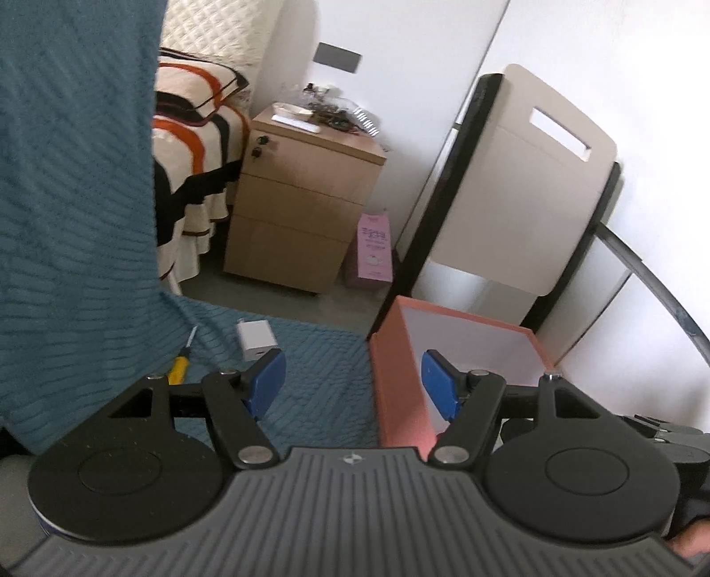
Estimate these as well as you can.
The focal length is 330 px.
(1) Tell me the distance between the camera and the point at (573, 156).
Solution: Approx. 455 mm
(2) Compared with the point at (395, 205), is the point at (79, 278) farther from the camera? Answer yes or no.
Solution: No
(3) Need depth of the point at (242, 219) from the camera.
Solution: Approx. 1039 mm
